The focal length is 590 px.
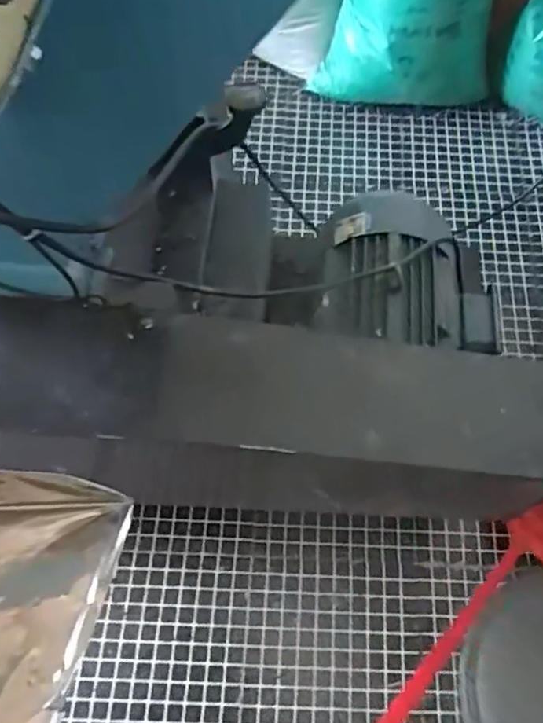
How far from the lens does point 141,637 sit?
0.40 m

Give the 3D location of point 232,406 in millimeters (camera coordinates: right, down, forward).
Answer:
(-39, 50, 642)

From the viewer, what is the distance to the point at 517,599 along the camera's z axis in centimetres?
99.0

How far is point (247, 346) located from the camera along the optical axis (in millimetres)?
666

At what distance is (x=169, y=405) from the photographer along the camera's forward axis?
0.64m

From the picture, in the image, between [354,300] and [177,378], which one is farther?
[354,300]

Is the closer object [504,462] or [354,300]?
[504,462]

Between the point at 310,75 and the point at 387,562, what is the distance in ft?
3.94

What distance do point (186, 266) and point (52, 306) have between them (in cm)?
26.6

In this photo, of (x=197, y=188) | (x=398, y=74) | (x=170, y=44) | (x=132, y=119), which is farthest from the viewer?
(x=398, y=74)

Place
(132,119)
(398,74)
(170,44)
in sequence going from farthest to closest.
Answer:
(398,74) > (132,119) > (170,44)

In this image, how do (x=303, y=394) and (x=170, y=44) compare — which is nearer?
(x=170, y=44)

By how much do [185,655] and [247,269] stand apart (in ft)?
2.00

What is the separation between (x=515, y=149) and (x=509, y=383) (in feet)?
3.46

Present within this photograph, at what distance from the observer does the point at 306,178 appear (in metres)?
1.47

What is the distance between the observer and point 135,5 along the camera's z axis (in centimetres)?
50.4

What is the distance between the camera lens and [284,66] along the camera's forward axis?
155.5 cm

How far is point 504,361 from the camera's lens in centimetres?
69.9

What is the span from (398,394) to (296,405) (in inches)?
4.78

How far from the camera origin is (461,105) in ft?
5.12

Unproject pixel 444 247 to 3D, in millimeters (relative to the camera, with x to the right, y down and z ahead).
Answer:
(259, -167, 874)

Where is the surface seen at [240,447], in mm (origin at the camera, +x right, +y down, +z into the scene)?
(-30, 92, 626)

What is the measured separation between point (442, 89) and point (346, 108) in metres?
0.24
